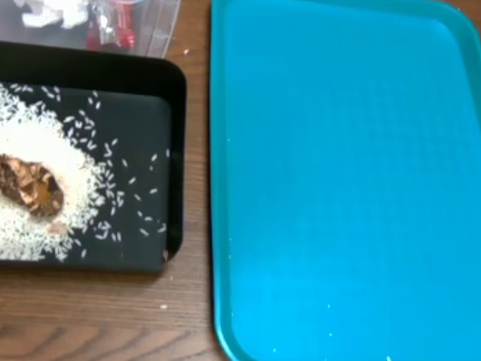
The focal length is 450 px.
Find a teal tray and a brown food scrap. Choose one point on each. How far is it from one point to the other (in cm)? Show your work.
Teal tray: pixel (379, 280), depth: about 38.8 cm
Brown food scrap: pixel (25, 179), depth: about 33.4 cm
Difference across the image: about 29.4 cm
Depth difference = 38.8 - 33.4 = 5.4 cm
Distance = sqrt(difference across the image^2 + depth difference^2) = sqrt(29.4^2 + 5.4^2) = 29.9 cm
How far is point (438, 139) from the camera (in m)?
0.457
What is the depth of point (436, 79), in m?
0.485
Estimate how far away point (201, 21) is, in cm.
45.6
